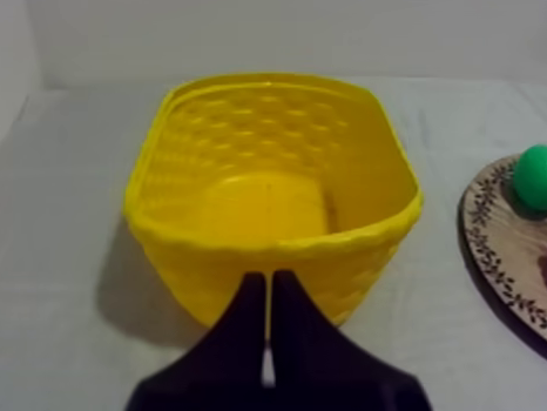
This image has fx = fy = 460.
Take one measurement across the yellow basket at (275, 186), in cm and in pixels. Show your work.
True size ≈ 18.5 cm
Edge pixels: (124, 200), (421, 197)
Size in the image = √((421 - 124)² + (200 - 197)²) = 297 px
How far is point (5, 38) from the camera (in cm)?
55.1
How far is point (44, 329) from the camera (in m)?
0.33
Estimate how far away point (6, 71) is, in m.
0.56
